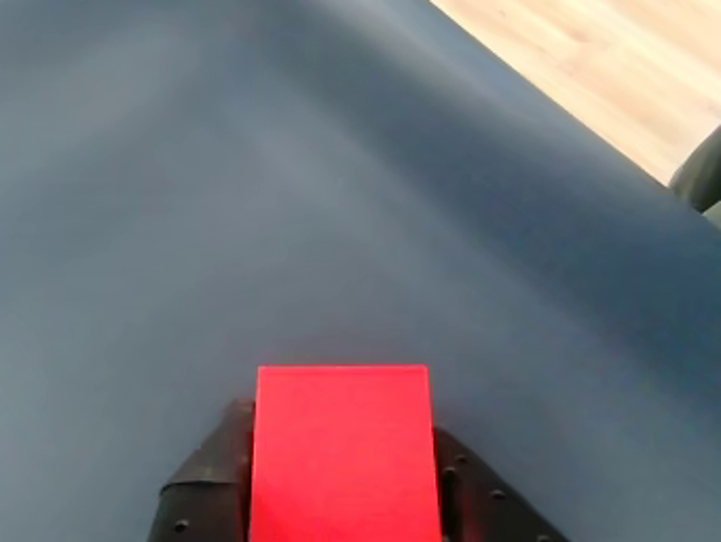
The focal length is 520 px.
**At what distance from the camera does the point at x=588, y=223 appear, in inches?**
6.9 in.

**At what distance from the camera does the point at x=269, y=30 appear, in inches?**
7.8 in.

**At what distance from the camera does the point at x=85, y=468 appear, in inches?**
5.3 in.

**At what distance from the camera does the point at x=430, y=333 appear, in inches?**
6.1 in.

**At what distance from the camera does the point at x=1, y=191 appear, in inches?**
6.4 in.

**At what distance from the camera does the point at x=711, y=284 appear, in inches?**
6.7 in.

